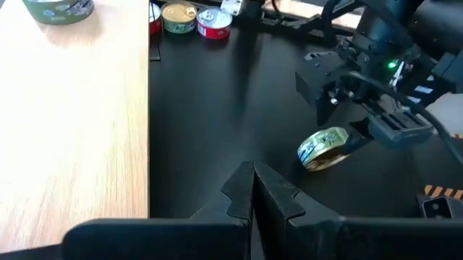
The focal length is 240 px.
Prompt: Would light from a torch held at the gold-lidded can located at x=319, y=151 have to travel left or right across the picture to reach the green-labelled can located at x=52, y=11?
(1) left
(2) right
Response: 1

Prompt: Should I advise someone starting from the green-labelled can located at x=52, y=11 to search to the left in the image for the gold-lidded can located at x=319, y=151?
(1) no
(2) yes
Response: 1

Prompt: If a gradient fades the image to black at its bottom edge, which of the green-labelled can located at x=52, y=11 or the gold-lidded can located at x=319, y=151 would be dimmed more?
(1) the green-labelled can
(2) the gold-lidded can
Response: 2

